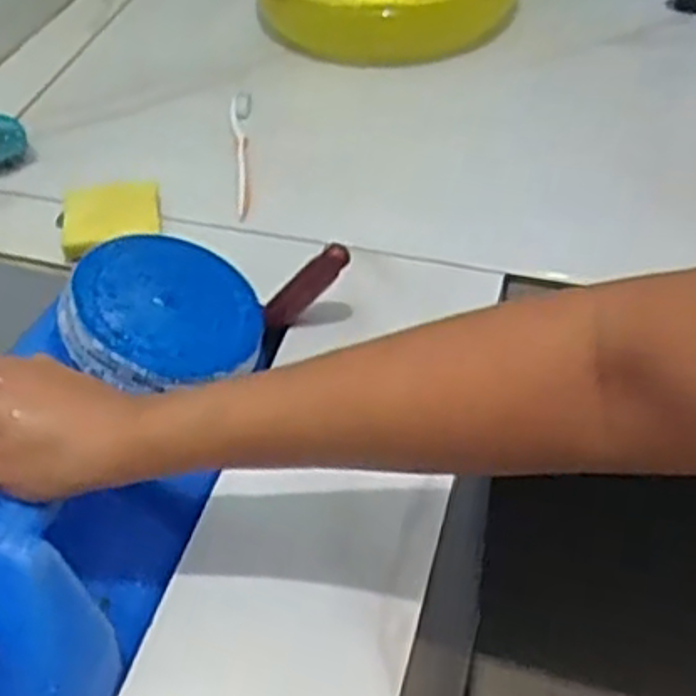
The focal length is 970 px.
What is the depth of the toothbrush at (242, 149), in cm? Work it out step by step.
Edges: (239, 92), (239, 222)
Real size across the view ≈ 10.9 cm
Size in the image = 222 − 92 = 130 px
Depth = focal length × real size ÷ size in the image = 970 × 10.9 ÷ 130 = 81.3 cm
